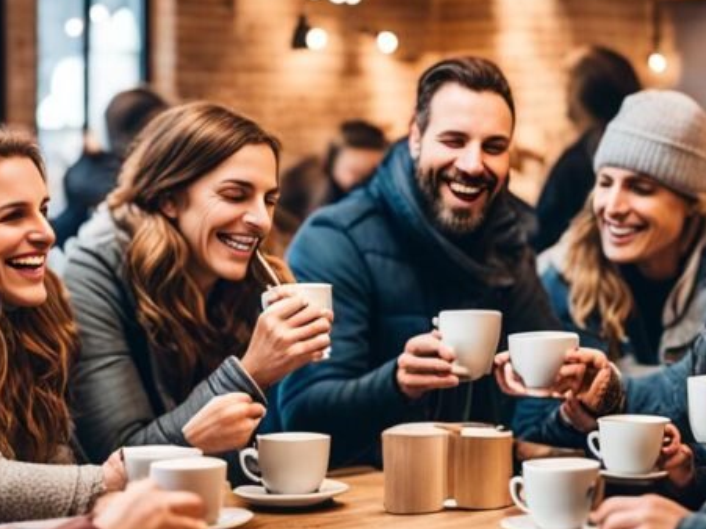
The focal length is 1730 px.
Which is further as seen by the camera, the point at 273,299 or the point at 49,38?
the point at 49,38

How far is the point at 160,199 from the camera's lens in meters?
3.53

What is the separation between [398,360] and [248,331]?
0.51 meters

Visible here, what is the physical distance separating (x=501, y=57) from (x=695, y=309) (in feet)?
14.5

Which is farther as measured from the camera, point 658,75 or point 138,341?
point 658,75

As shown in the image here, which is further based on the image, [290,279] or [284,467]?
[290,279]

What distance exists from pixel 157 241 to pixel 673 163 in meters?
1.46

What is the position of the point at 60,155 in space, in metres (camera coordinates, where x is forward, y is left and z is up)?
(8.12, 1.34, 0.50)

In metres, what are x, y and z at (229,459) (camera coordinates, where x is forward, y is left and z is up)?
(3.35, 0.23, -0.37)

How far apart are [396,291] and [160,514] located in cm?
156

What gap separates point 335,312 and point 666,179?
3.48 ft

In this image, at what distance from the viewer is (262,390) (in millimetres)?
3114

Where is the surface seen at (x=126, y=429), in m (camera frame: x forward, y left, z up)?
(3.25, 0.42, -0.30)

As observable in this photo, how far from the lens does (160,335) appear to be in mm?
3388

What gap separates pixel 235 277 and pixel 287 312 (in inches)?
22.7

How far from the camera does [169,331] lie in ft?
11.1

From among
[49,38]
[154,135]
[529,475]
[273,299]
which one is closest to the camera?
[529,475]

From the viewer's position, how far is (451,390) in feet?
11.9

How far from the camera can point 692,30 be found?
26.7ft

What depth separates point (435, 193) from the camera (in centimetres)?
374

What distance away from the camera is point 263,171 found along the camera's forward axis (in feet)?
11.6

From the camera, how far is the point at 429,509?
9.17 feet

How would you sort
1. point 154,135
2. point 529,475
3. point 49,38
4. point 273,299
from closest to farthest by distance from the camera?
point 529,475 → point 273,299 → point 154,135 → point 49,38
